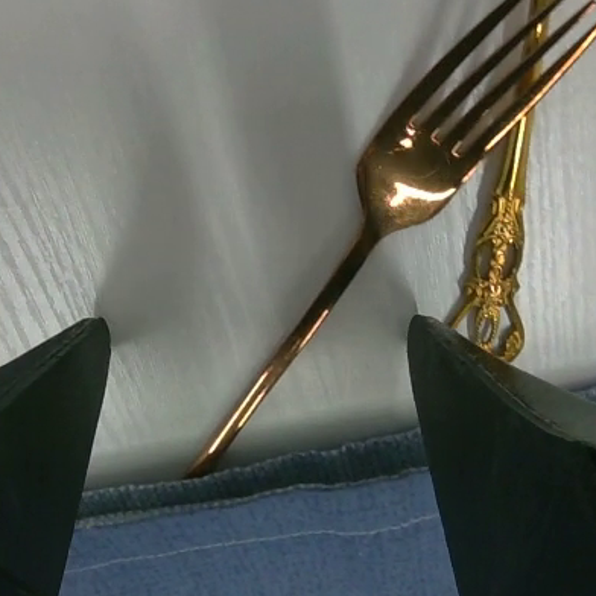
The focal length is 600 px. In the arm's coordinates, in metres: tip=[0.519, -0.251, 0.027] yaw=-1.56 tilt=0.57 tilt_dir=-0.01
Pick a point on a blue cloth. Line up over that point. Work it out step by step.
Blue cloth: pixel (367, 529)
Spot straight below the gripper: (256, 332)
Gap right in the picture: about 0.030 m
Gap up in the picture: about -0.058 m
Picture right, in the arm's axes = (cos(yaw), sin(yaw)) = (cos(-1.56), sin(-1.56)) = (0.011, -1.000)
Picture up, in the arm's axes = (-sin(yaw), cos(yaw)) = (1.000, 0.011)
Move = gap right * picture right + gap up * picture up = 0.030 * (0.011, -1.000) + (-0.058) * (1.000, 0.011) = (-0.058, -0.031) m
Goal = tip + move = (0.519, -0.251) + (-0.058, -0.031) = (0.461, -0.282) m
Length of the move = sqrt((-0.058)^2 + (-0.031)^2) = 0.066 m
Lined up already (within 0.02 m)? 0.066 >= 0.02, so no
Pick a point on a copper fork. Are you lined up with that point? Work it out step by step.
Copper fork: pixel (405, 187)
Spot straight below the gripper: (256, 332)
Gap right in the picture: about 0.033 m
Gap up in the picture: about 0.038 m
Picture right, in the arm's axes = (cos(yaw), sin(yaw)) = (cos(-1.56), sin(-1.56)) = (0.011, -1.000)
Picture up, in the arm's axes = (-sin(yaw), cos(yaw)) = (1.000, 0.011)
Move = gap right * picture right + gap up * picture up = 0.033 * (0.011, -1.000) + 0.038 * (1.000, 0.011) = (0.038, -0.033) m
Goal = tip + move = (0.519, -0.251) + (0.038, -0.033) = (0.557, -0.284) m
Length of the move = sqrt(0.038^2 + (-0.033)^2) = 0.050 m
Lined up (within 0.02 m)? 0.050 >= 0.02, so no
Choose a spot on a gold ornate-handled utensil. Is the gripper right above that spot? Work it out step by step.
Gold ornate-handled utensil: pixel (504, 256)
Spot straight below the gripper: (256, 332)
Gap right in the picture: about 0.057 m
Gap up in the picture: about 0.021 m
Picture right, in the arm's axes = (cos(yaw), sin(yaw)) = (cos(-1.56), sin(-1.56)) = (0.011, -1.000)
Picture up, in the arm's axes = (-sin(yaw), cos(yaw)) = (1.000, 0.011)
Move = gap right * picture right + gap up * picture up = 0.057 * (0.011, -1.000) + 0.021 * (1.000, 0.011) = (0.022, -0.057) m
Goal = tip + move = (0.519, -0.251) + (0.022, -0.057) = (0.541, -0.308) m
Length of the move = sqrt(0.022^2 + (-0.057)^2) = 0.061 m
Lined up (within 0.02 m)? 0.061 >= 0.02, so no
